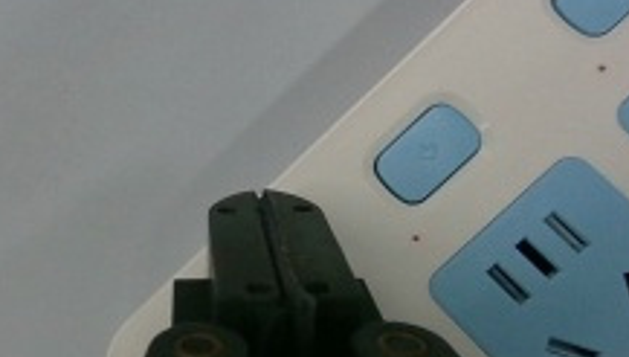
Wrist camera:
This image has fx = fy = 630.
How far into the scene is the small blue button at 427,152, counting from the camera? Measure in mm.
Approx. 116 millimeters.
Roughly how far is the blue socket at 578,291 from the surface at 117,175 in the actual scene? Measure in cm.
Approx. 10.2 centimeters.
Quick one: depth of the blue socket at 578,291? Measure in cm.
Approx. 11.1 centimeters.
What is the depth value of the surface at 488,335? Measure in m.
Approx. 0.111 meters.
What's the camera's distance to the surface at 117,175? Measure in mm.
Approx. 151 millimeters.
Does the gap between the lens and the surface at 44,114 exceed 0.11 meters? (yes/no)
Yes.
